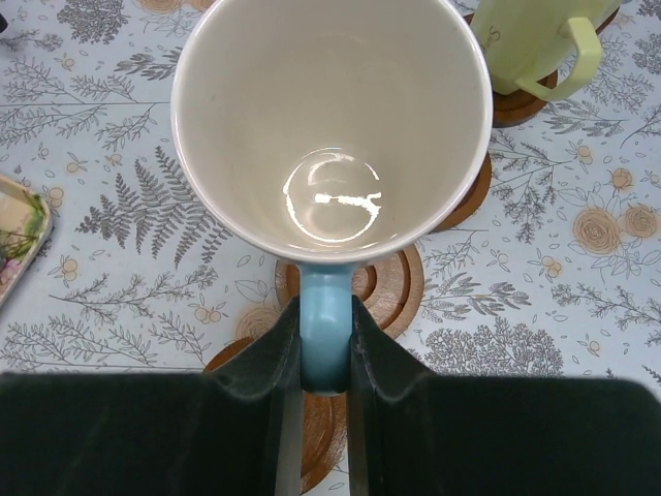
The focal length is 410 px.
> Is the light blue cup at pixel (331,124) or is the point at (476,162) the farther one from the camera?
The light blue cup at pixel (331,124).
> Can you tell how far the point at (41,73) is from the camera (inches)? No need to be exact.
The camera is 13 inches from the point at (41,73).
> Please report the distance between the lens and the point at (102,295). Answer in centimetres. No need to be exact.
Around 30 centimetres.
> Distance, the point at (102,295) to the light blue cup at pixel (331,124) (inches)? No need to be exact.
That's roughly 9 inches.
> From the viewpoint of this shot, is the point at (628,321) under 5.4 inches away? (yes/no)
No.
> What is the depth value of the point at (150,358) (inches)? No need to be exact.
11 inches or so.
